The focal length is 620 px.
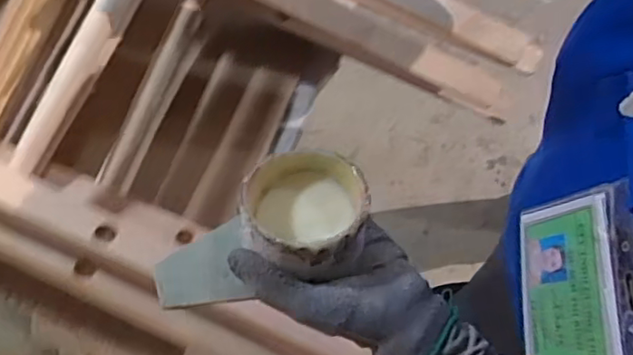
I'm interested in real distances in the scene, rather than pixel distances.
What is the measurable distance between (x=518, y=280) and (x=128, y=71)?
0.570m

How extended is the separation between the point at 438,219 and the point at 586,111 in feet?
3.847

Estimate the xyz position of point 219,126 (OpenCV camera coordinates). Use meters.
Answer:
(-0.117, -0.061, 0.737)

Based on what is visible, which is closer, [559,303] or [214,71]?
[559,303]

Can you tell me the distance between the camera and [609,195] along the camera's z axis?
282 mm

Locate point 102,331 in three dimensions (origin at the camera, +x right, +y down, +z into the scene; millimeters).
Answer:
(-233, 167, 668)

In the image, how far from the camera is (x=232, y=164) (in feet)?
2.320

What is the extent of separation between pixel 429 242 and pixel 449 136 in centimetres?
27.0

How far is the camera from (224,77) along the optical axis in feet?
2.452

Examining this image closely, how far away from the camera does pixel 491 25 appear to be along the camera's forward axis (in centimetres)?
65.7

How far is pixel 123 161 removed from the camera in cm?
65.9

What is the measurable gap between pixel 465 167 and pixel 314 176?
1.150 meters

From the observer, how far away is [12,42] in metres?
0.655

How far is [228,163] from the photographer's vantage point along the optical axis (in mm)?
705

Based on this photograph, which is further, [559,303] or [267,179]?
[267,179]

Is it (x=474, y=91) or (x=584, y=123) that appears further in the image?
(x=474, y=91)

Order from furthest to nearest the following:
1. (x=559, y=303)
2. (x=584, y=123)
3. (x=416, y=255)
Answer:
(x=416, y=255)
(x=584, y=123)
(x=559, y=303)

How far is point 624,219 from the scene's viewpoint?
271 mm

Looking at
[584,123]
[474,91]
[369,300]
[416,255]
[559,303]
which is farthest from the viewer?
[416,255]

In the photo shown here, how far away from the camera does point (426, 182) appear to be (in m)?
1.519

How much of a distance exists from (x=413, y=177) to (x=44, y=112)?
1.074 metres

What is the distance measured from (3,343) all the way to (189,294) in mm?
1206

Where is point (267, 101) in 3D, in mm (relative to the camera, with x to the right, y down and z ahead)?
(-58, -91, 739)
